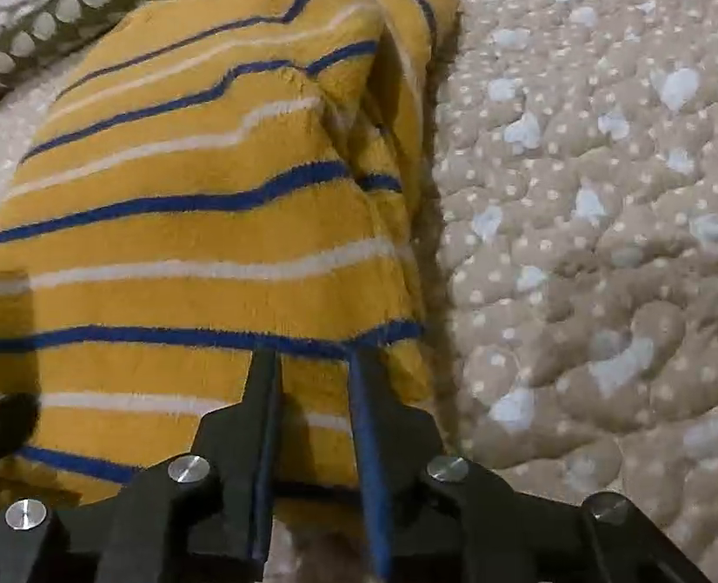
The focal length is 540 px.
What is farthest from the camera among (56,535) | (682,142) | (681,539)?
(682,142)

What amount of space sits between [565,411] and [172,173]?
0.425ft

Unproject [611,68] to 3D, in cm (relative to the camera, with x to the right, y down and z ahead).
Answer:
(9.3, -7.7, 16.5)

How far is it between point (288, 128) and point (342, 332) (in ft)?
0.187

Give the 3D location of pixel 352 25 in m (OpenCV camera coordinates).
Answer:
(-0.001, -0.092, 0.169)

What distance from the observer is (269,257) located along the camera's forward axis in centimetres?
13.5

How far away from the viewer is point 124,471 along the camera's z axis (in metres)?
0.130

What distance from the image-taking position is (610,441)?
0.358ft

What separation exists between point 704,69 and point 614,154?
51 millimetres

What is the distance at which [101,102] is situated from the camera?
19.2 cm

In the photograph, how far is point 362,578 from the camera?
11.2cm

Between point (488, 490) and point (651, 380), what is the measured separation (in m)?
0.061

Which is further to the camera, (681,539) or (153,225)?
(153,225)

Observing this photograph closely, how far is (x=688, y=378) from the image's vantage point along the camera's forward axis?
108 mm

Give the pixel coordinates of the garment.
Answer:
(190, 237)

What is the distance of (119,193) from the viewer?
0.523 ft

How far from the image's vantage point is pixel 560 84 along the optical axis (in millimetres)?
172

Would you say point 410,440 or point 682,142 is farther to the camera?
point 682,142
